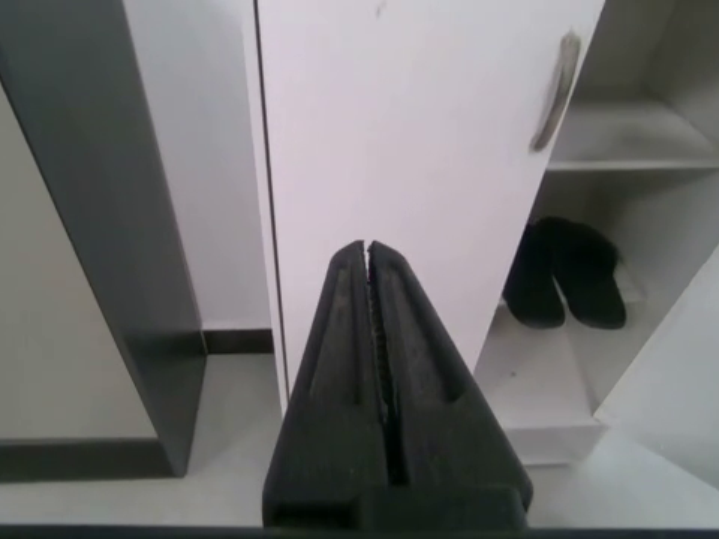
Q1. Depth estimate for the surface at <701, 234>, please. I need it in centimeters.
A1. 50.7 centimeters

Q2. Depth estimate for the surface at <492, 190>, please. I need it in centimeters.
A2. 41.0 centimeters

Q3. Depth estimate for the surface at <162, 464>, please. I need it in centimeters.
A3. 67.1 centimeters

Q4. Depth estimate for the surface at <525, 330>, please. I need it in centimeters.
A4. 78.0 centimeters

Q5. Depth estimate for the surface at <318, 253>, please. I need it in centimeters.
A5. 43.4 centimeters

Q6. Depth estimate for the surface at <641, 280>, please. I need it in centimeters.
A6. 59.5 centimeters

